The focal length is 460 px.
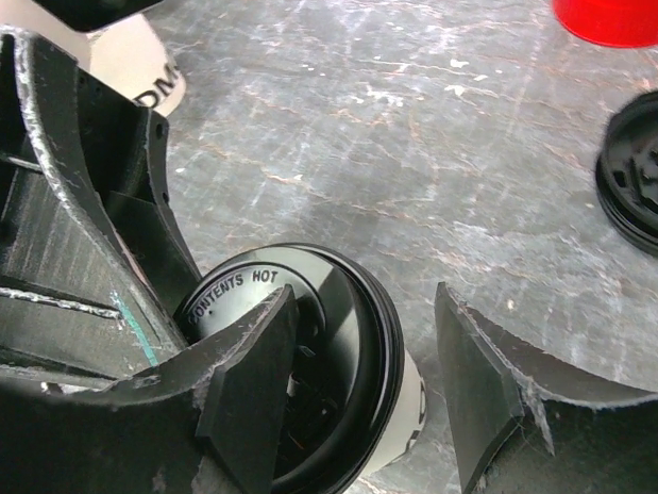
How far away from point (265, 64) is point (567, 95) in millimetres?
242

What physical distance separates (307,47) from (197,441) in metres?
0.372

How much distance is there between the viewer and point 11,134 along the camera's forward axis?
14.6cm

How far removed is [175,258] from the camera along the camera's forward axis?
20.1 cm

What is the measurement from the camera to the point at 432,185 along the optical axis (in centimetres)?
29.0

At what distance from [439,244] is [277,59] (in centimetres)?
22.5

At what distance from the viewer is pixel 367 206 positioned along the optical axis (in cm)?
30.1

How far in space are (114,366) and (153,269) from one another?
6.0 cm

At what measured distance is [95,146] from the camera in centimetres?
19.3

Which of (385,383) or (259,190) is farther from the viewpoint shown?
(259,190)

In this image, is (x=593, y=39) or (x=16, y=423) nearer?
(x=16, y=423)

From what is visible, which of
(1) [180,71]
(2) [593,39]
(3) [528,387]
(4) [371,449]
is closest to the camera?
(3) [528,387]

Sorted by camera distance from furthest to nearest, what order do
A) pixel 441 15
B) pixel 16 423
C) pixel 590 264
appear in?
pixel 441 15, pixel 590 264, pixel 16 423

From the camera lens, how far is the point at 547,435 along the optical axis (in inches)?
2.19

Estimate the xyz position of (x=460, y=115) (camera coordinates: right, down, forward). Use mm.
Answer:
(90, -89, 305)

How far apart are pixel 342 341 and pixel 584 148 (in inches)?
8.43

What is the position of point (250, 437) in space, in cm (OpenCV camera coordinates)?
(-1.6, 3.9, 9.6)

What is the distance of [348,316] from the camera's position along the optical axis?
0.143m

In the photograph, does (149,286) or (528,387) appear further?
(149,286)

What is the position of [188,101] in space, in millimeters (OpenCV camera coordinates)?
(-120, -125, 406)

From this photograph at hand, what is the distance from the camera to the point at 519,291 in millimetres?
244

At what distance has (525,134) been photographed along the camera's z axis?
0.282 m

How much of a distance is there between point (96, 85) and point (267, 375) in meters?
0.142
